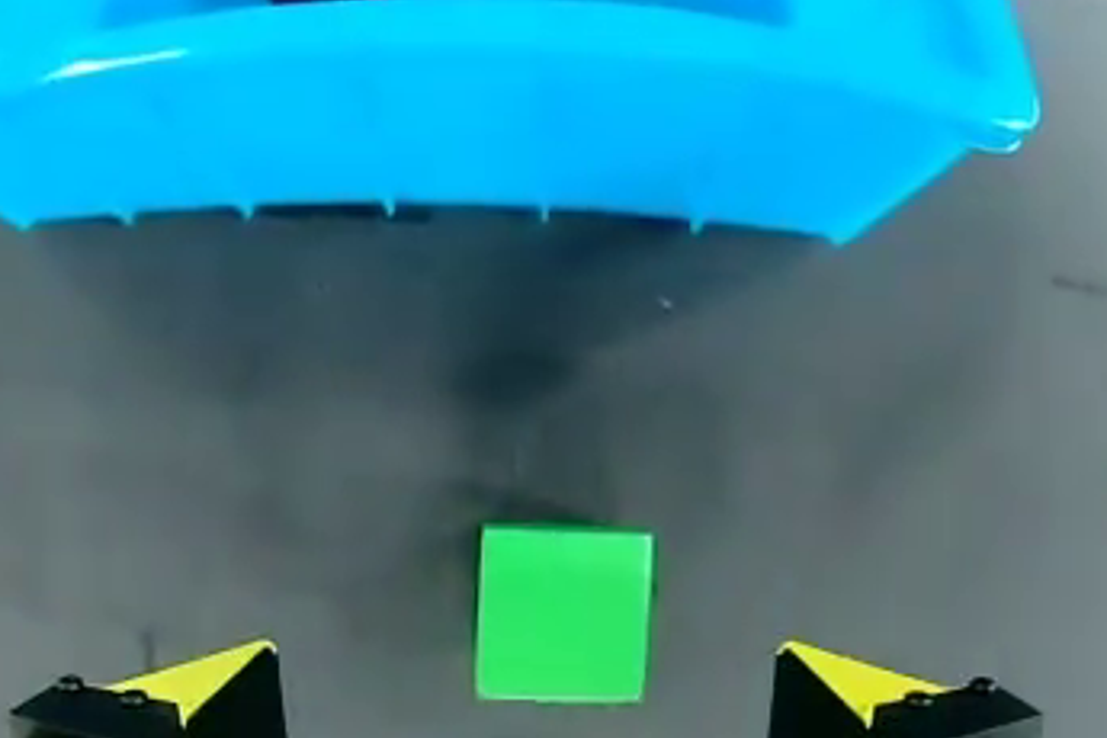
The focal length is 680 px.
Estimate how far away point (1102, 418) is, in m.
0.153
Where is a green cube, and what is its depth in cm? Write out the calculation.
Position in the image: (563, 633)
Edges: (480, 610), (650, 620)
Span in pixels = √((650 - 480)² + (620 - 610)²) = 170 px
True span ≈ 2.9 cm
Depth = focal length · true span / span in pixels = 680 · 2.9 / 170 = 11.6 cm
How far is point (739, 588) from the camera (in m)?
0.140
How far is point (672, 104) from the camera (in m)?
0.097
